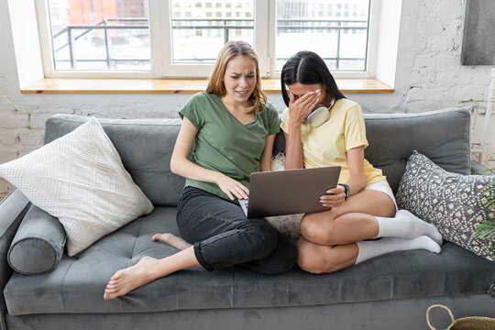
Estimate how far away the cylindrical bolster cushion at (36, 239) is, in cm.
160.6
